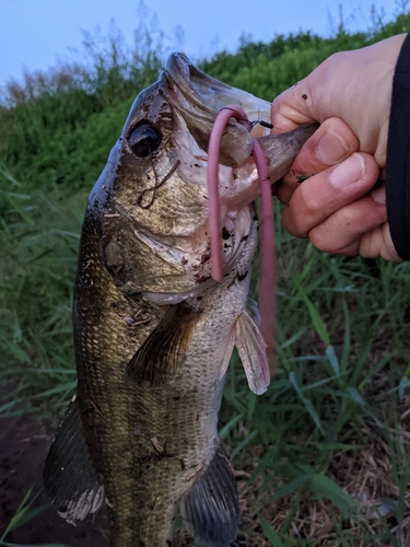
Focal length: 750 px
Q: From the soft plastic lure seen at [266, 221], how far is the spot at pixel [121, 432]?
(A) 154 mm (B) 1187 mm (C) 601 mm (D) 305 mm
A: A
Q: Given the spot at pixel [121, 432] and the soft plastic lure, return the one farther from the camera.
(A) the spot at pixel [121, 432] (B) the soft plastic lure
A: A
Q: Estimate the camera's range to the spot at pixel [236, 294].
(A) 254 mm (B) 574 mm (C) 169 mm (D) 382 mm
A: D
Q: Camera-to-spot at pixel [213, 350] range?
(A) 392 mm (B) 752 mm (C) 2764 mm (D) 1441 mm
A: A
